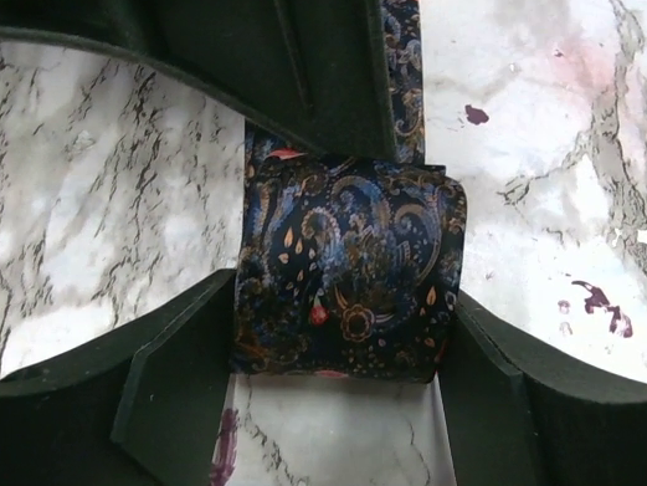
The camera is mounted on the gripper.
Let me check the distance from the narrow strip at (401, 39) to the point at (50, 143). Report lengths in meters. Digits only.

0.125

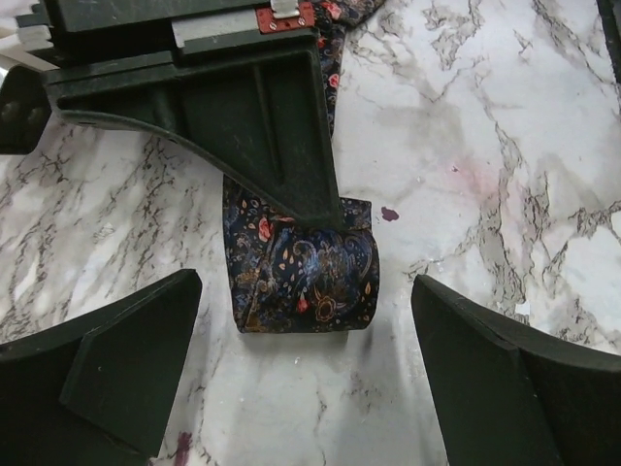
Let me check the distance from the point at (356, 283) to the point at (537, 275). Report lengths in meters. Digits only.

0.101

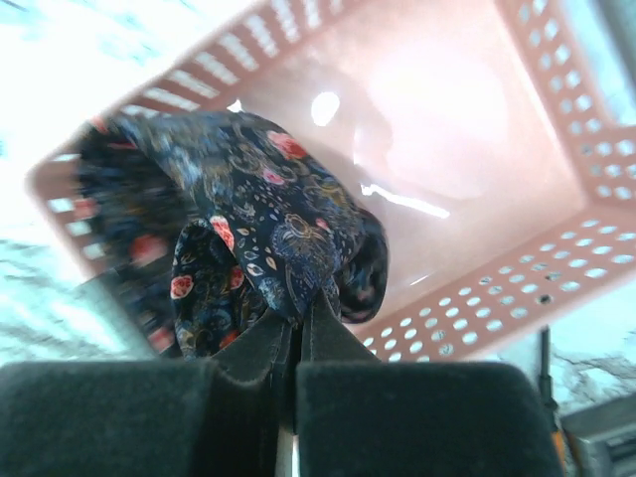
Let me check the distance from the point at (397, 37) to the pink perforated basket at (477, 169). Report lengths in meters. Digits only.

0.102

